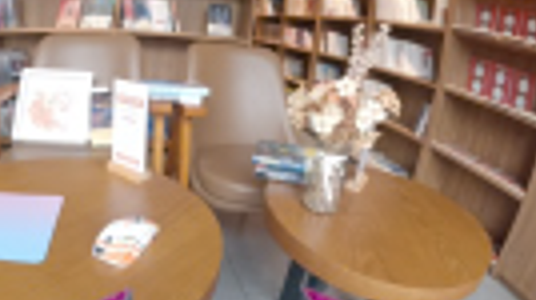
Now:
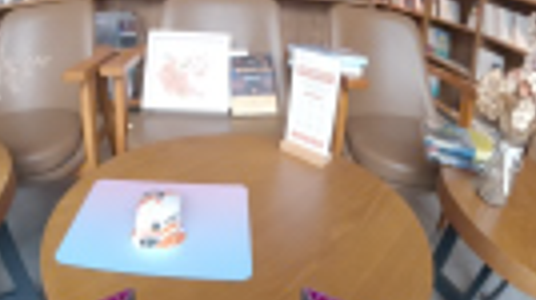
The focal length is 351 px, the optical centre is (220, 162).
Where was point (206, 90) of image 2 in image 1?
[68, 123]
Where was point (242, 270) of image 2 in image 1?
[37, 255]
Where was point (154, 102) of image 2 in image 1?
[23, 134]
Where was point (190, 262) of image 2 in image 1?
[0, 248]
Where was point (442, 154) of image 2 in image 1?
[269, 170]
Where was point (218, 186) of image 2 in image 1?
[41, 196]
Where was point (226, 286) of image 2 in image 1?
[21, 267]
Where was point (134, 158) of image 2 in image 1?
out of view
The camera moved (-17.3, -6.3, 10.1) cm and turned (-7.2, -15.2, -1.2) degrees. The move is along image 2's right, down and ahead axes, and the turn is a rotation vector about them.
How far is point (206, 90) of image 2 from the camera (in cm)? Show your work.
In image 1: (68, 123)
Lens distortion: too large to triangulate
Estimated depth ≈ 116.6 cm
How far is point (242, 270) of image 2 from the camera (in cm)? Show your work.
In image 1: (37, 255)
Lens distortion: too large to triangulate
Estimated depth ≈ 43.2 cm
